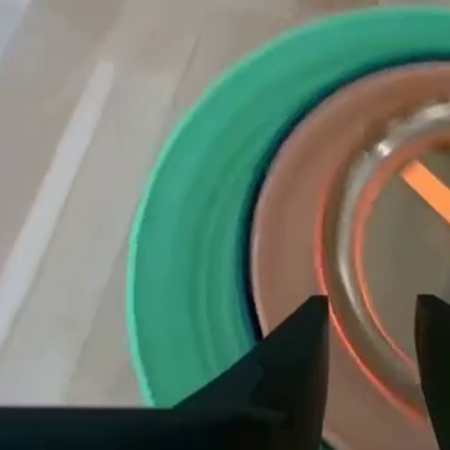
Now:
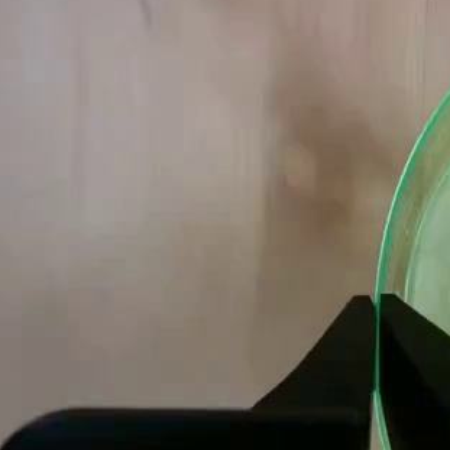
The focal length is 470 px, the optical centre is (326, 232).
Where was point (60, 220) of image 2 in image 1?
out of view
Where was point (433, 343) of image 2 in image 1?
on the gripper
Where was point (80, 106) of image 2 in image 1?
out of view
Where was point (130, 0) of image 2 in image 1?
out of view
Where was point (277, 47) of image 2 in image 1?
out of view
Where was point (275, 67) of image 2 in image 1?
out of view
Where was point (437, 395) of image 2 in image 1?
on the gripper
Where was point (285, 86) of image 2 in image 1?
out of view
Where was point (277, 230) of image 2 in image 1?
out of view
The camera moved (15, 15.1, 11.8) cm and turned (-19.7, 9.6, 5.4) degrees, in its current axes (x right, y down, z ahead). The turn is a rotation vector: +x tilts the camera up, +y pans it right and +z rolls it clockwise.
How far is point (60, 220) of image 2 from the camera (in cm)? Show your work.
Same point in image 1: out of view, so can't triangulate
Estimated depth: about 11.7 cm
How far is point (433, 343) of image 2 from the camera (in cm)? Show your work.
Same point in image 1: it moves with the camera, so can't triangulate
Estimated depth: about 7.9 cm
